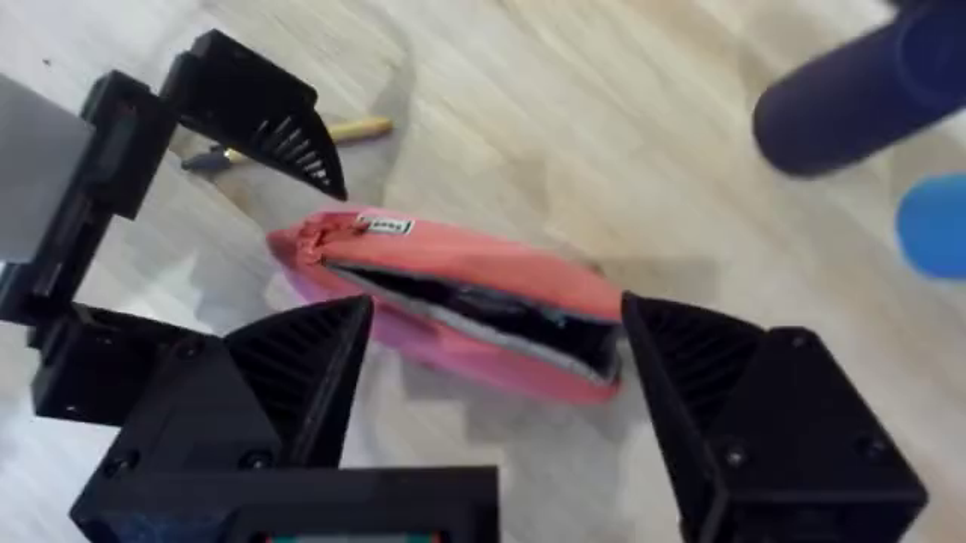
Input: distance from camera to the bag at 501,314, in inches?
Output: The depth is 12.3 in.
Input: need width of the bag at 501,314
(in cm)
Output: Best guess: 8.1 cm.
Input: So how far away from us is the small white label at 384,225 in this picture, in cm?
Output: Roughly 32.3 cm from the viewpoint.
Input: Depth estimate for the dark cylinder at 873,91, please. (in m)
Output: Roughly 0.287 m from the viewpoint.
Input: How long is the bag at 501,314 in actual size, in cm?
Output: Approximately 21.2 cm.
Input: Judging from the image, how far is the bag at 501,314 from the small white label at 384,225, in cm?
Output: It's about 8.6 cm.
